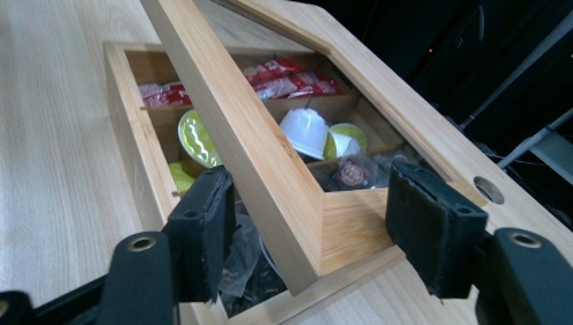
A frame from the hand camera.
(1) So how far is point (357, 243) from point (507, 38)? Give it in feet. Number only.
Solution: 7.4
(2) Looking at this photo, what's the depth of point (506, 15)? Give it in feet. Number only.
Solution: 5.2
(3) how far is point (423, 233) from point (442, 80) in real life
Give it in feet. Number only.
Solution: 6.8
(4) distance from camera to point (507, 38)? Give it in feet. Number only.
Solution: 5.7
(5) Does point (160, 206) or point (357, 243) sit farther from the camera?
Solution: point (160, 206)
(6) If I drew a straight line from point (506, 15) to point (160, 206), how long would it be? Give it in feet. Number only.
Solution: 6.8
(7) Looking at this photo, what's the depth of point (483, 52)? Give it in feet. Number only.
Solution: 5.9
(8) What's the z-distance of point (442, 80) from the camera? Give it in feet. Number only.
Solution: 6.1
